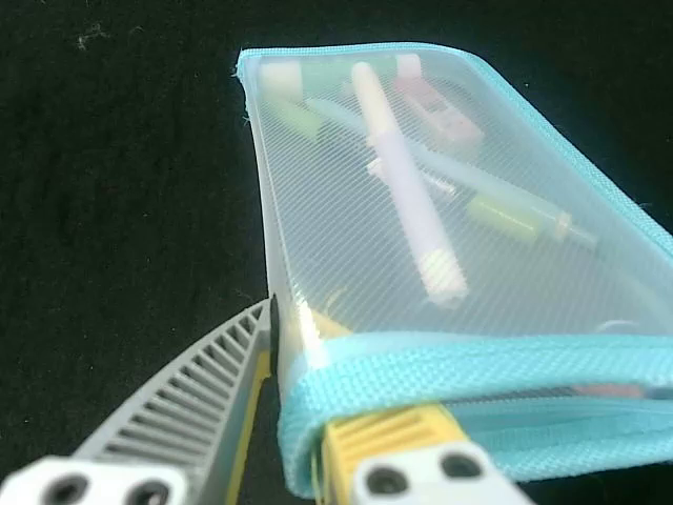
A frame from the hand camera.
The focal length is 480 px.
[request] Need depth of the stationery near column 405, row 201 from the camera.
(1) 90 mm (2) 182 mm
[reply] 2
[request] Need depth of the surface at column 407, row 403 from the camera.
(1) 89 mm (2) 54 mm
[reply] 1
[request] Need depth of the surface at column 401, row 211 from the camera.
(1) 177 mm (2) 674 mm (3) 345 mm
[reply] 1
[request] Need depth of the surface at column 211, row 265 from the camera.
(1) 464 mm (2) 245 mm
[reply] 2
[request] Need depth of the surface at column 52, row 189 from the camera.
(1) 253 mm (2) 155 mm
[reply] 1
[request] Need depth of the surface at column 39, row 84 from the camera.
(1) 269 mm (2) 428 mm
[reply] 1
